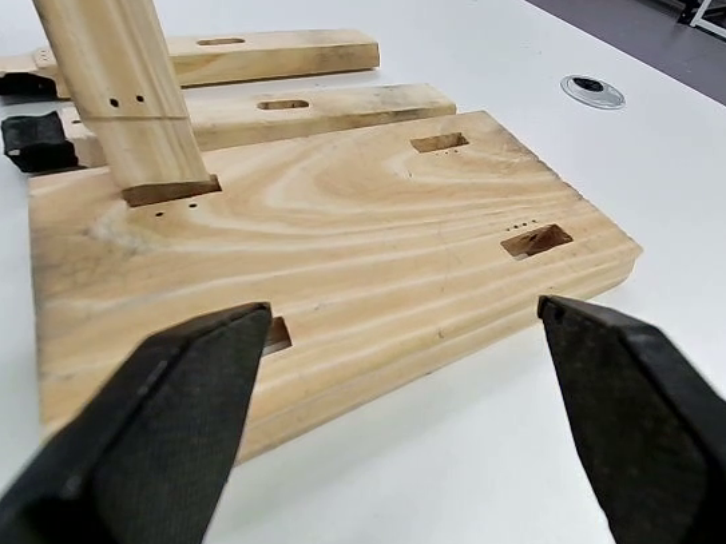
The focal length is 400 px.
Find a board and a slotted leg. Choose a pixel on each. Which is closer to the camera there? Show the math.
Board: at (357, 233), depth ≈ 17.1 cm
Slotted leg: at (108, 59), depth ≈ 13.6 cm
Comparison: 13.6 < 17.1
Closer: slotted leg
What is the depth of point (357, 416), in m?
0.154
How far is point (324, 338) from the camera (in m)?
0.137
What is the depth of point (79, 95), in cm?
13.9
